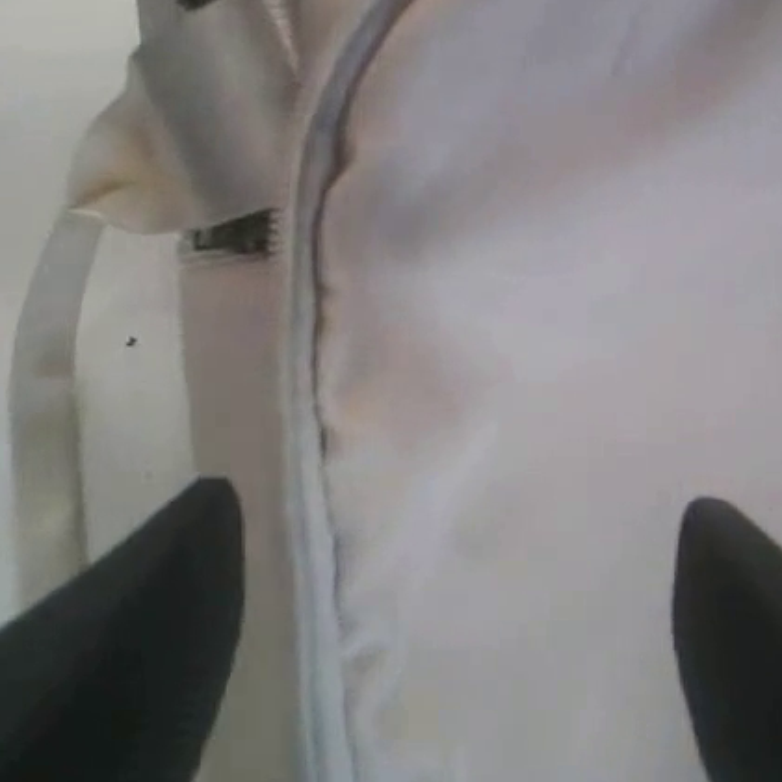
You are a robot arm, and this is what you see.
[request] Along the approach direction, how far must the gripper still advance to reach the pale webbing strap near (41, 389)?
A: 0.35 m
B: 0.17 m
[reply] B
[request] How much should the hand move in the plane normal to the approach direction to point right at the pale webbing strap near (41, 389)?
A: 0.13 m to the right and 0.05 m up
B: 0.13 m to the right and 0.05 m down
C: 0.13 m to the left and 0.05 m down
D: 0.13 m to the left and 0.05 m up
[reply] C
